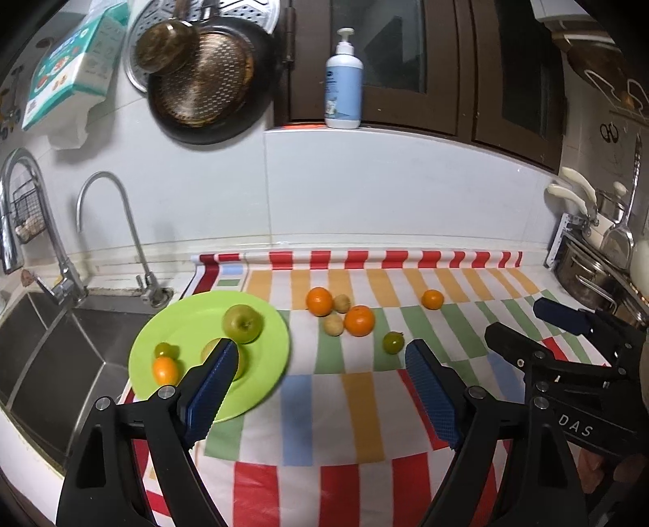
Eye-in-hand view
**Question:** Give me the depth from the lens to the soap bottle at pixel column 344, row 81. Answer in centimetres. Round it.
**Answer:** About 30 centimetres from the camera.

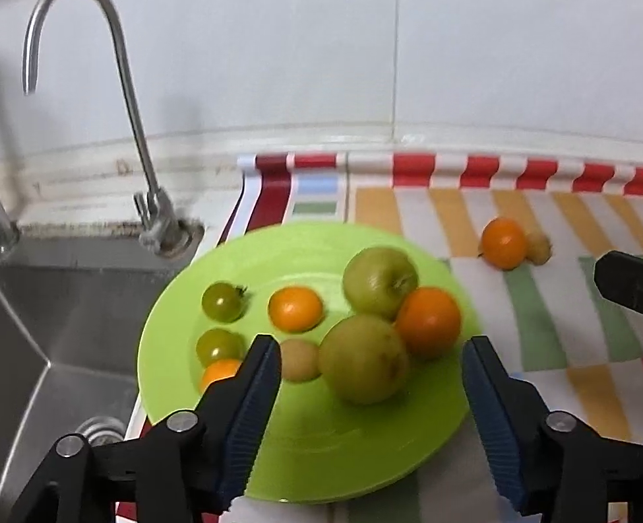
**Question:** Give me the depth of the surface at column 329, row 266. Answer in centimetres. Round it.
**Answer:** About 31 centimetres from the camera.

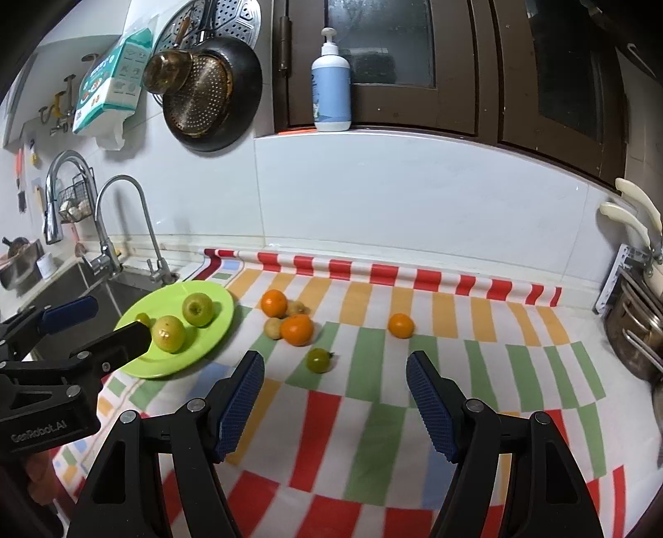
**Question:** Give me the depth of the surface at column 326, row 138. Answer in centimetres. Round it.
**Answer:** About 35 centimetres from the camera.

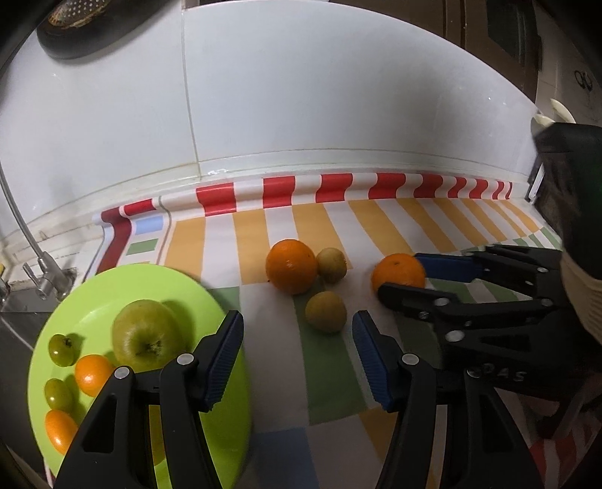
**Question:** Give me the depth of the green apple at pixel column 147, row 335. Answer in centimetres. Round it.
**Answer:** About 10 centimetres from the camera.

